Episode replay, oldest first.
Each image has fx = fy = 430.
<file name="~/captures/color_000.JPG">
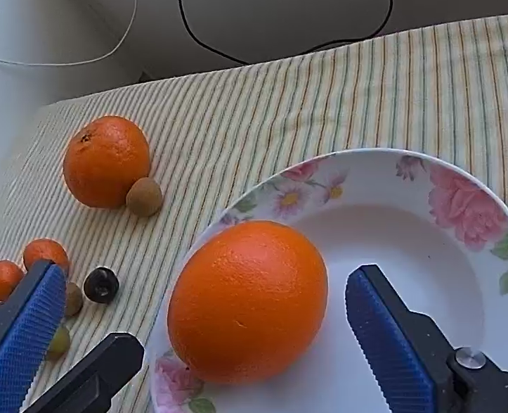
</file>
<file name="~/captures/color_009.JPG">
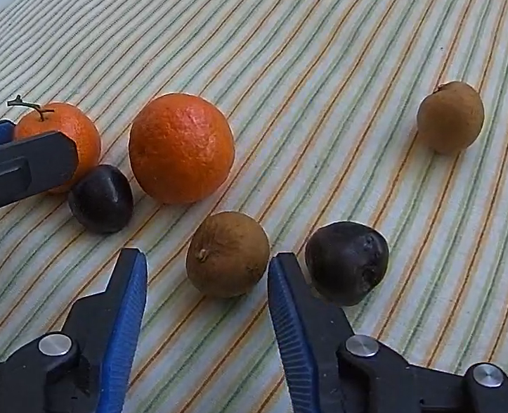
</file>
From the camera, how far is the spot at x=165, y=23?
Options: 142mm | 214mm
214mm

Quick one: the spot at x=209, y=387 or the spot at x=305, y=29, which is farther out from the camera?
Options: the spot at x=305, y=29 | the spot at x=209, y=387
the spot at x=305, y=29

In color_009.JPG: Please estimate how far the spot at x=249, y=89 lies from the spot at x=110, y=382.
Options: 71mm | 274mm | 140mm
140mm

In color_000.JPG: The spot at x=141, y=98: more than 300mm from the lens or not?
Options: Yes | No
Yes

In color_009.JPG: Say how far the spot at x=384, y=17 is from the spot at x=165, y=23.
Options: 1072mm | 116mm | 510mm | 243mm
116mm

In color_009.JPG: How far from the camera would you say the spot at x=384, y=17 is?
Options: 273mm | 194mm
194mm

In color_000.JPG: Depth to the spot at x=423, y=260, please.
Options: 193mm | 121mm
193mm

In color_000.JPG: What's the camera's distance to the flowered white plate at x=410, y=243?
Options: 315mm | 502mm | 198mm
198mm

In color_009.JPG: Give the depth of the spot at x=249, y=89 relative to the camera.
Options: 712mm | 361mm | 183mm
183mm

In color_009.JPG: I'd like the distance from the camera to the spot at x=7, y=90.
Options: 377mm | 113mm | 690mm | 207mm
207mm

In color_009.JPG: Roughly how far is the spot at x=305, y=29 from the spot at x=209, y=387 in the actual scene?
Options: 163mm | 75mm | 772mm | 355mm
163mm

